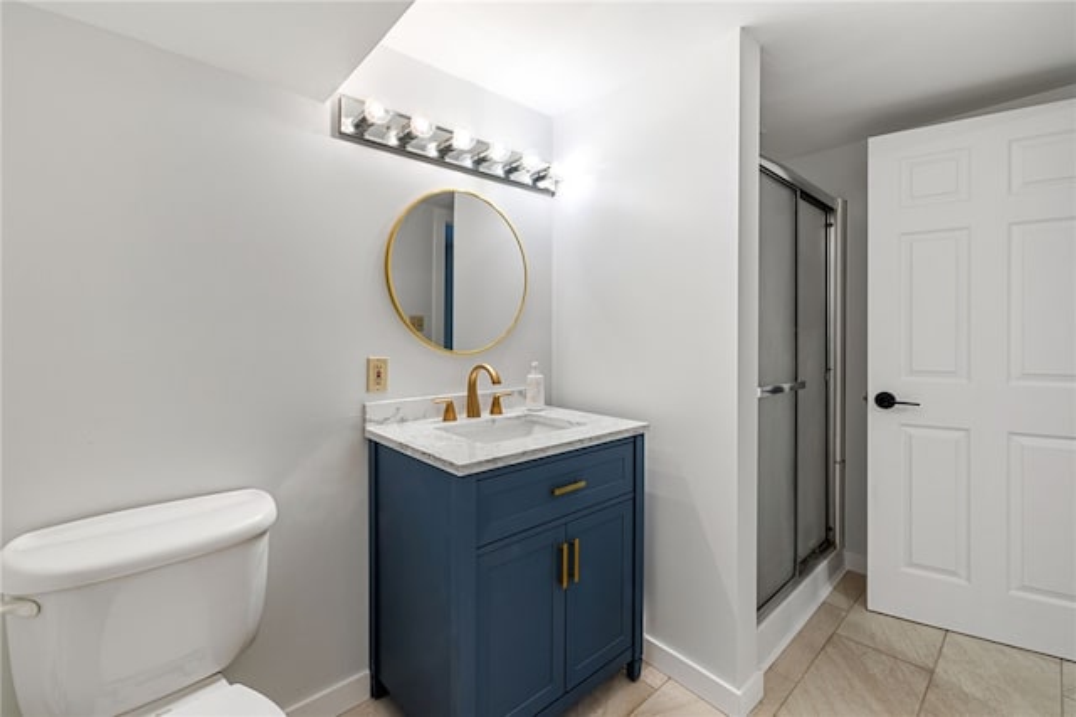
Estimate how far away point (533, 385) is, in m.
1.958
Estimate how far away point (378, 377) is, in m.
1.672
